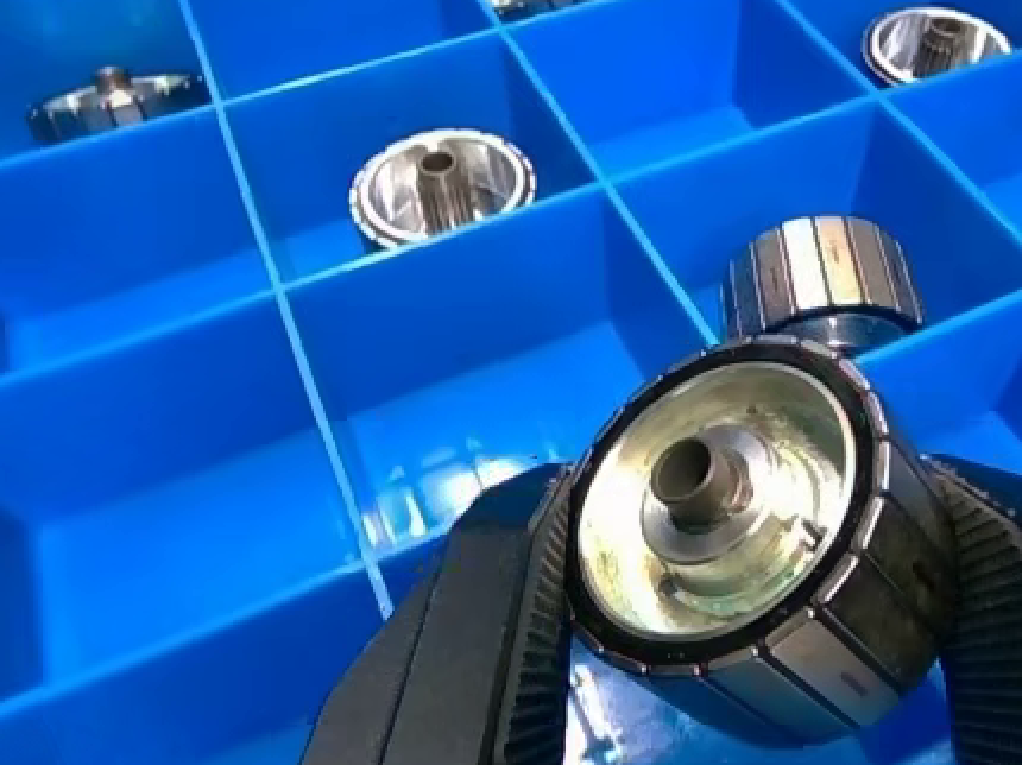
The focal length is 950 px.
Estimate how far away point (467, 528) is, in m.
0.08
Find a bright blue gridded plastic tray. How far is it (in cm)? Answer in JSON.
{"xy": [193, 428], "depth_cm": 15.7}
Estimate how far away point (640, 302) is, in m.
0.17
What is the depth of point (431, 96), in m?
0.18
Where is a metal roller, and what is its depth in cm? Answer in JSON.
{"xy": [764, 535], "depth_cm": 8.0}
